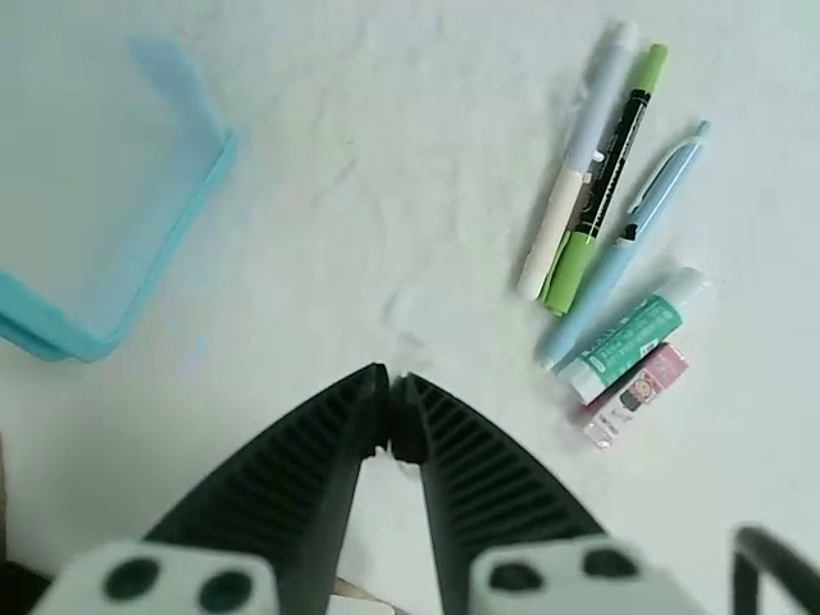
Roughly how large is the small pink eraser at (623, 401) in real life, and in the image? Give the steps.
Physical size ~ 5.6 cm
Opposite edges: (588, 437), (676, 349)
Size in the image = sqrt((676 - 588)**2 + (437 - 349)**2) = 124 px
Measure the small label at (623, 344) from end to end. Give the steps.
Physical size ~ 4.4 cm
Opposite edges: (595, 370), (670, 305)
Size in the image = sqrt((670 - 595)**2 + (370 - 305)**2) = 99 px
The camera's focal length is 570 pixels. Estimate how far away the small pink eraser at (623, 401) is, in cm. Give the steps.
Distance = focal length * physical size / size in the image = 570 * 5.6 / 124 = 25.7 cm
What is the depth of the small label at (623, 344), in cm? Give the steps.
Distance = focal length * physical size / size in the image = 570 * 4.4 / 99 = 25.3 cm
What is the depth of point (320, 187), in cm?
26.9
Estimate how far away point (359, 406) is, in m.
0.119
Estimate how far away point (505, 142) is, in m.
0.272
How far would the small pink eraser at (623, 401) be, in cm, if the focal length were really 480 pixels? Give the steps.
Distance = focal length * physical size / size in the image = 480 * 5.6 / 124 = 21.7 cm
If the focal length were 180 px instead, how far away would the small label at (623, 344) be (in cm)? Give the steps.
Distance = focal length * physical size / size in the image = 180 * 4.4 / 99 = 8.0 cm
